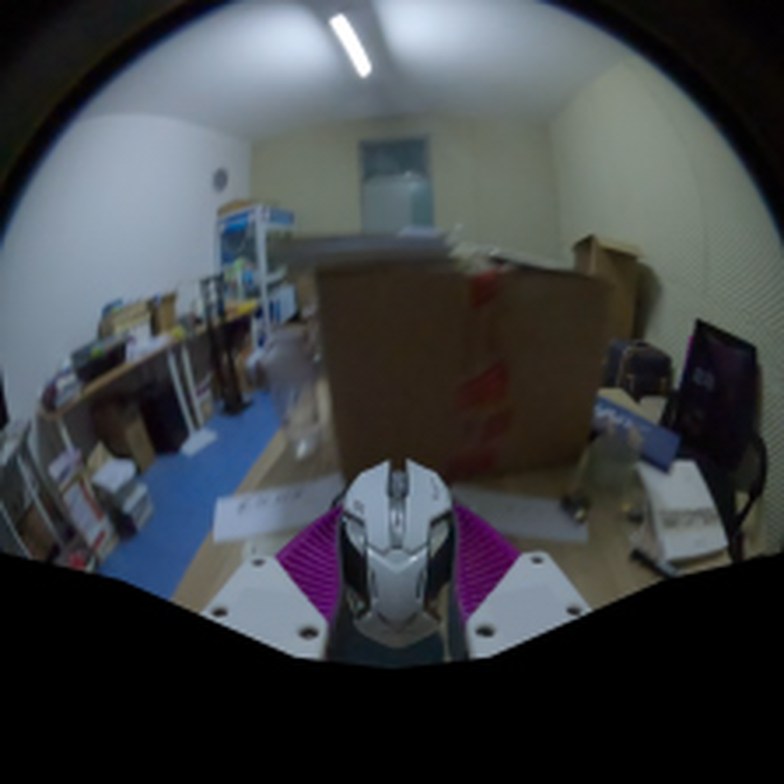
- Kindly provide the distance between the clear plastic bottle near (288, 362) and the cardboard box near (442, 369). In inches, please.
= 9.6
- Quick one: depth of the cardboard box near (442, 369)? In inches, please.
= 14.5
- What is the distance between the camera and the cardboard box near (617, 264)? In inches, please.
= 59.1
